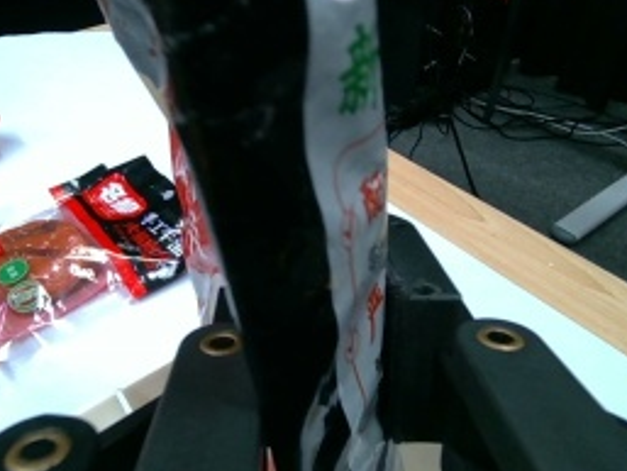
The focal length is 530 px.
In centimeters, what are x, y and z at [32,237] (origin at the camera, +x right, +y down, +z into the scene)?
(-16.5, 0.2, 30.1)

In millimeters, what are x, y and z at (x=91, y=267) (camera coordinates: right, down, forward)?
(-126, 18, 294)

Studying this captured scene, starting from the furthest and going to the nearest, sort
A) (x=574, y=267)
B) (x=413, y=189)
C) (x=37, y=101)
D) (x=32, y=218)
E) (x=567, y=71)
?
(x=567, y=71)
(x=37, y=101)
(x=413, y=189)
(x=574, y=267)
(x=32, y=218)

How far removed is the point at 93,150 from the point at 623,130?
1.806 meters

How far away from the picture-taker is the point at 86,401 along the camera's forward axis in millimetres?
248

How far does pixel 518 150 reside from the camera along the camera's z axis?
5.509 ft

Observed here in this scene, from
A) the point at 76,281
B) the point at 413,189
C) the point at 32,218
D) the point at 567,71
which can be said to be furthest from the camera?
the point at 567,71

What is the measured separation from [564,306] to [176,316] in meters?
0.224

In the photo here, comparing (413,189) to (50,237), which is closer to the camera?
(50,237)

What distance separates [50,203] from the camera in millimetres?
340

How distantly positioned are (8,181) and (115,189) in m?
0.092

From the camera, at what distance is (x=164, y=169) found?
1.288ft

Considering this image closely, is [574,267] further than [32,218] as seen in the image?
Yes

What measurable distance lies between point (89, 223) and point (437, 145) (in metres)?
1.499

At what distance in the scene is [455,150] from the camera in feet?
5.486

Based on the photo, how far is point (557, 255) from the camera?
0.359 metres

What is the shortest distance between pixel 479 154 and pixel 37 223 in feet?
4.981

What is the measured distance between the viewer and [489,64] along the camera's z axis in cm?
187.5

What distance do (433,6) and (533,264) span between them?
141.9cm

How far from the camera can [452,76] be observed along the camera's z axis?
1789 millimetres

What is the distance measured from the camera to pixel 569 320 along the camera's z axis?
299 mm

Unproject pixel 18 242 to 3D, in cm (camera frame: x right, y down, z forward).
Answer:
(-17.1, 0.4, 29.7)
